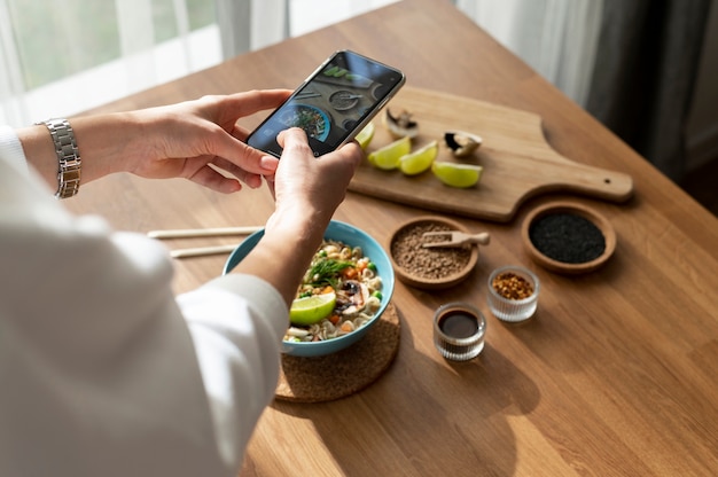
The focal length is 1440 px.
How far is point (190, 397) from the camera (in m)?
1.034
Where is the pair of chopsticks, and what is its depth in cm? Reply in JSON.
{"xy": [202, 234], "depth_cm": 150.8}
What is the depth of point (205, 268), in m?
1.475
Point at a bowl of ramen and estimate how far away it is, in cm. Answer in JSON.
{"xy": [337, 291], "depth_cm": 140.9}
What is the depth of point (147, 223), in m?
1.525
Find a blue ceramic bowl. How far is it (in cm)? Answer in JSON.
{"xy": [353, 241], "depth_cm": 145.8}
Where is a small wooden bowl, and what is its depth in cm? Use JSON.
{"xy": [574, 211], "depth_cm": 153.2}
